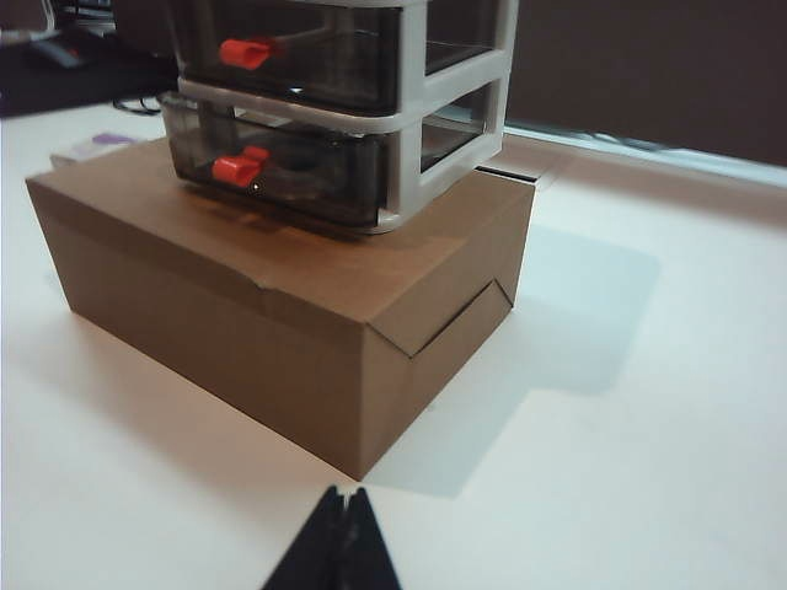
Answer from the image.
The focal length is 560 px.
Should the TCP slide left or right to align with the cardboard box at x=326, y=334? Left.
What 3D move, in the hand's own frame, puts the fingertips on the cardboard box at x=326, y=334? Left by 2.3 cm, down by 5.0 cm and forward by 12.0 cm.
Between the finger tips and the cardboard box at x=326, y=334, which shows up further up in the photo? The cardboard box at x=326, y=334.
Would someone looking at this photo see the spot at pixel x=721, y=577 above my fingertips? No.
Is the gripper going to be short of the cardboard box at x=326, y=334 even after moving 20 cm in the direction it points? No.
